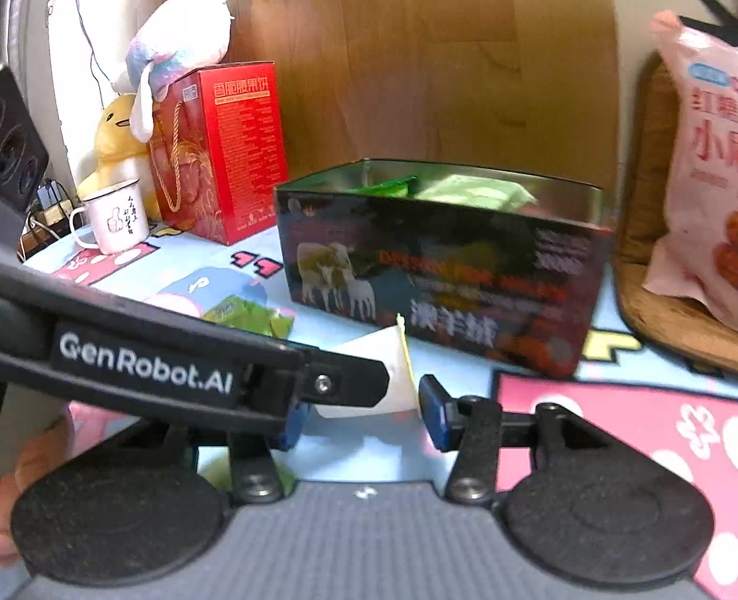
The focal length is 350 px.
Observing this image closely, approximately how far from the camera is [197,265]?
0.331 meters

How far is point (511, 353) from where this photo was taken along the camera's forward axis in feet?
0.590

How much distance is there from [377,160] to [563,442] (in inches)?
11.00

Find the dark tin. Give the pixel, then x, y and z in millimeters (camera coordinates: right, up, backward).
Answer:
[439,273], at (37, 14, -181)

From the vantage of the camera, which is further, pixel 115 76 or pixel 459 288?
pixel 115 76

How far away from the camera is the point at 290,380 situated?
0.079 m

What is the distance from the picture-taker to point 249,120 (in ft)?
1.102

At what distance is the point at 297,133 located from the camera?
413mm

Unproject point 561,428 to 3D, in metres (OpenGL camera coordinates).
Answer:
(0.049, -0.033, -0.078)

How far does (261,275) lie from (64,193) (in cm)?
69.8

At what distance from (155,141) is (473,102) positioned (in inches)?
15.25

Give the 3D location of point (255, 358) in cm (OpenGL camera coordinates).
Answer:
(-2.4, -1.3, -7.3)

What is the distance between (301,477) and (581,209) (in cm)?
25.0

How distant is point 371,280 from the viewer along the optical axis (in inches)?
8.20

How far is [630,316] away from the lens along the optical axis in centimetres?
20.3

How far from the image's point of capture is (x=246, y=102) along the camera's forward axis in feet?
1.066

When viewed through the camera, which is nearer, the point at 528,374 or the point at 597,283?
the point at 597,283

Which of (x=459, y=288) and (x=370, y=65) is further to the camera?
(x=370, y=65)
